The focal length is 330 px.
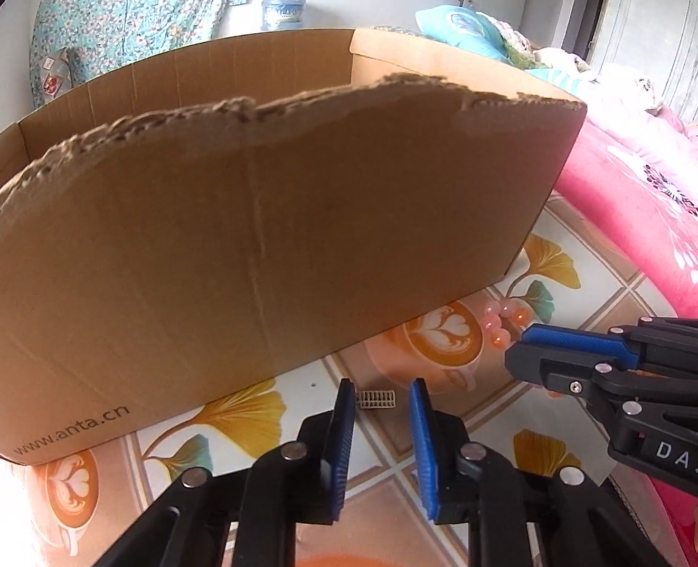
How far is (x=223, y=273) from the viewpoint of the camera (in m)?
0.08

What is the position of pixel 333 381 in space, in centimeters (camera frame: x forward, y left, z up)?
(13.0, 0.7, -4.1)

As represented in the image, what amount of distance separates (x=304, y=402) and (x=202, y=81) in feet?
0.78

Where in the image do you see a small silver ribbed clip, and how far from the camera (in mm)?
(377,399), 126 mm

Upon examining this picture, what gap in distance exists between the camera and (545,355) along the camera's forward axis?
0.375ft

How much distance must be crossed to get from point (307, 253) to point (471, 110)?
0.06 m

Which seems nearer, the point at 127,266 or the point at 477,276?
the point at 127,266

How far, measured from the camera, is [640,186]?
245mm

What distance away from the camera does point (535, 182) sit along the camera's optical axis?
0.380 ft

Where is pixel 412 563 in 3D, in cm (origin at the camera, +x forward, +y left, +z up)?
(8.0, -2.0, -9.7)

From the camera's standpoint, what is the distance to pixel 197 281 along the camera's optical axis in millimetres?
75

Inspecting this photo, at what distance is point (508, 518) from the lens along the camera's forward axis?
0.153 ft

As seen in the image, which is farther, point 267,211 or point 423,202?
point 423,202

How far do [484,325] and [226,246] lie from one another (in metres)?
0.13

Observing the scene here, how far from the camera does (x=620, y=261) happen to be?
7.25 inches

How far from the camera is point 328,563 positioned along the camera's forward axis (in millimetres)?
80

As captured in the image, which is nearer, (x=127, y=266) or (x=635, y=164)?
(x=127, y=266)

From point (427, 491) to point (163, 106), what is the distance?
280 millimetres
